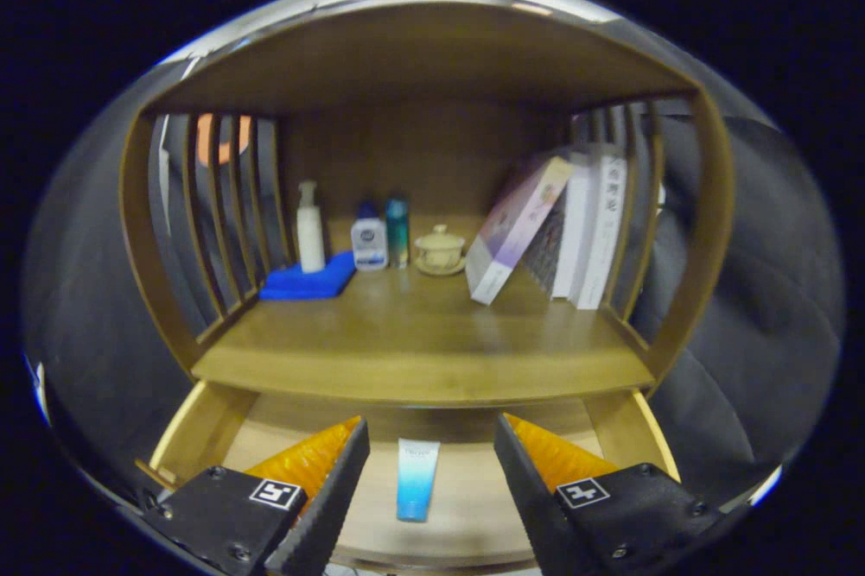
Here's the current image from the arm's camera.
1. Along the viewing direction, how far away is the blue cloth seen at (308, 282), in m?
0.399 meters
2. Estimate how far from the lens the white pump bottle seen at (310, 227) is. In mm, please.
446 millimeters
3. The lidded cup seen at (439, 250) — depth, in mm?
433 millimeters
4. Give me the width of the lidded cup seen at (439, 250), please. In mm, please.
79 millimeters
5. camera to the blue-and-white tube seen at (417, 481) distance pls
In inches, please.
9.1 inches
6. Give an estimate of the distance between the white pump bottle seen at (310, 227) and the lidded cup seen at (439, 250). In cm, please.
24.1 centimeters
